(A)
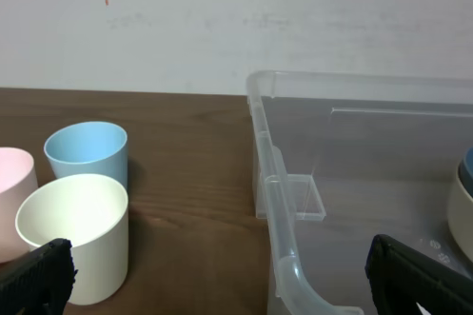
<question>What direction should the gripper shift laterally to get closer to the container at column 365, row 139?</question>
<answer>right</answer>
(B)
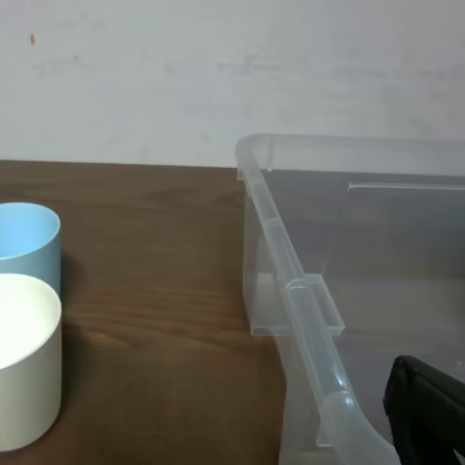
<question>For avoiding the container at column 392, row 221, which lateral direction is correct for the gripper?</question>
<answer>left</answer>
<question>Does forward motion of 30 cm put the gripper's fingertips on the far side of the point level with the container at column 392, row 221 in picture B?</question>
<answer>yes</answer>
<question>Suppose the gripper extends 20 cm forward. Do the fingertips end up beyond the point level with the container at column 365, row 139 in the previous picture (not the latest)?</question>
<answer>no</answer>
